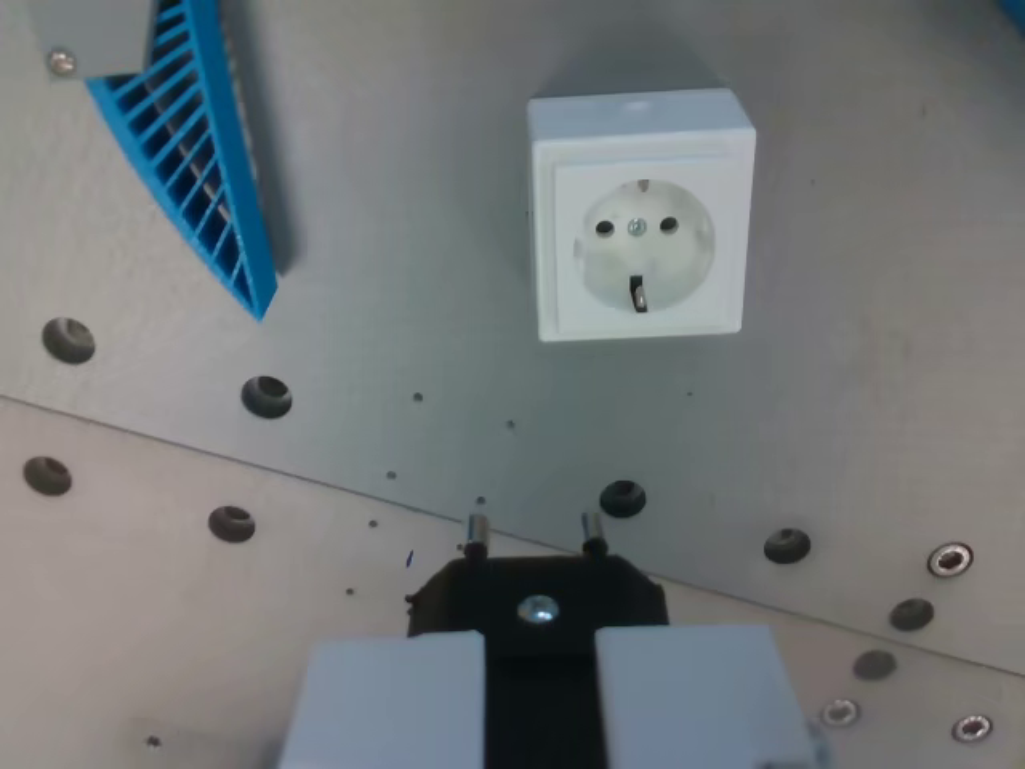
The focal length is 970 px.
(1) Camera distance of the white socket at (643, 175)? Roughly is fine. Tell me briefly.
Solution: The distance between the lens and the white socket at (643, 175) is 26 centimeters.
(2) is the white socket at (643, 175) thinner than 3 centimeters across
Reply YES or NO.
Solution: NO
